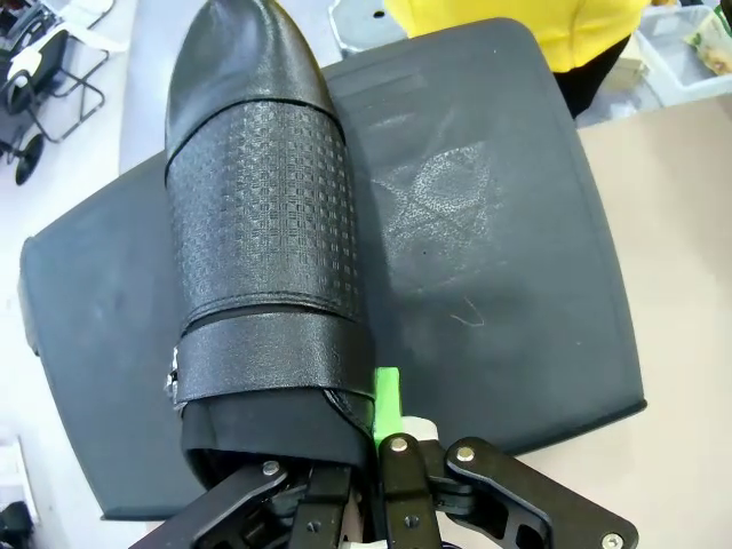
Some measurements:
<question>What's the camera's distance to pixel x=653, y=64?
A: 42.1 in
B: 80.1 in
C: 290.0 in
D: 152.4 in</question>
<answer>A</answer>
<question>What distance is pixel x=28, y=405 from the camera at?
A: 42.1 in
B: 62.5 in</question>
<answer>B</answer>
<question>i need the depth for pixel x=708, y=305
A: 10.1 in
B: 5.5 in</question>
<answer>A</answer>
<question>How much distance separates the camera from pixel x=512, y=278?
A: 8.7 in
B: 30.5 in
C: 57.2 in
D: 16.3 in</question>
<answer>A</answer>
